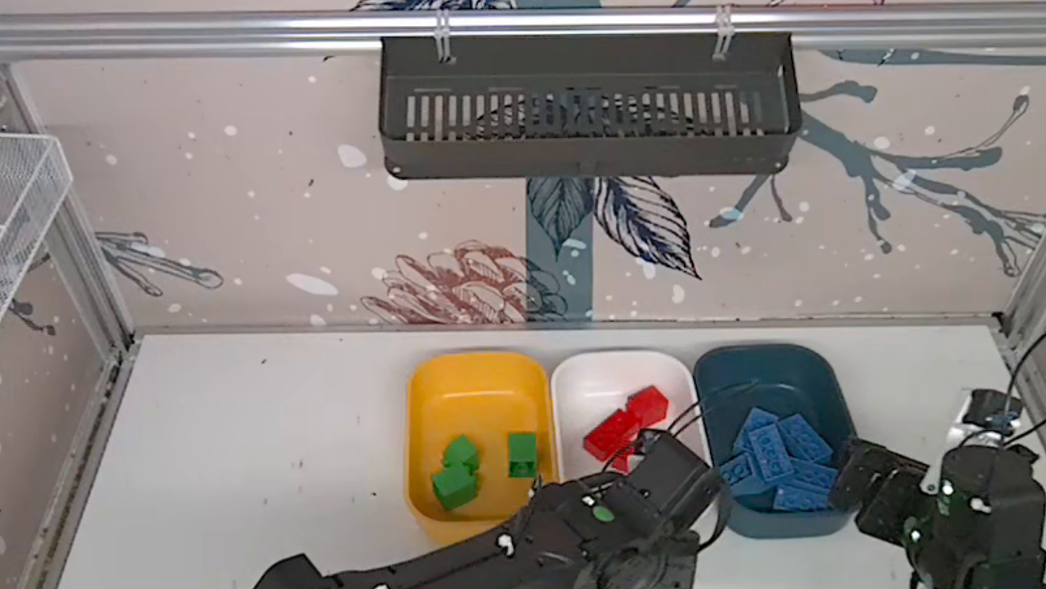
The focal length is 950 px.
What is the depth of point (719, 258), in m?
1.210
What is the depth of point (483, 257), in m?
1.208
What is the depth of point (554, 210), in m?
1.156
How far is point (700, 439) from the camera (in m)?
1.033
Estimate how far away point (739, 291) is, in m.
1.248
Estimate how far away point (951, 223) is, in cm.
116.7
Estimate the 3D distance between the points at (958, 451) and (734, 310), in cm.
62.0
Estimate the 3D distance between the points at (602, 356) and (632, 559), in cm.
48.7
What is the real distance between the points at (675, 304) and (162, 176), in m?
0.656
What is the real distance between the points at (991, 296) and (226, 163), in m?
0.983
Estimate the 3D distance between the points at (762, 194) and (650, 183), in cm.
13.6
